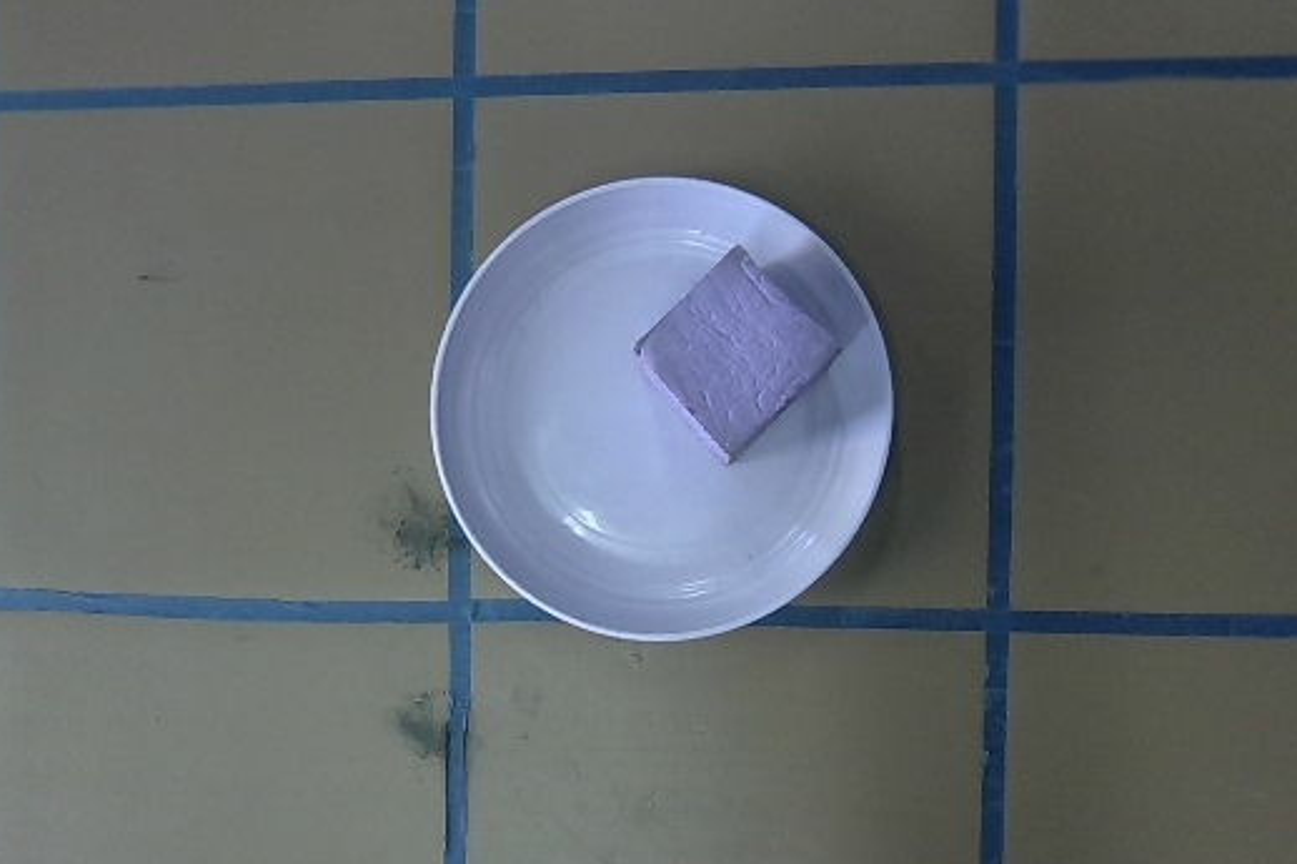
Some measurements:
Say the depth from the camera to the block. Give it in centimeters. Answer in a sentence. The camera sees the block at a depth of 45.4 cm.
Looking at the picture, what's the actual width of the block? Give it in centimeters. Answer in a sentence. Measured across, the block comes to 5.8 cm.
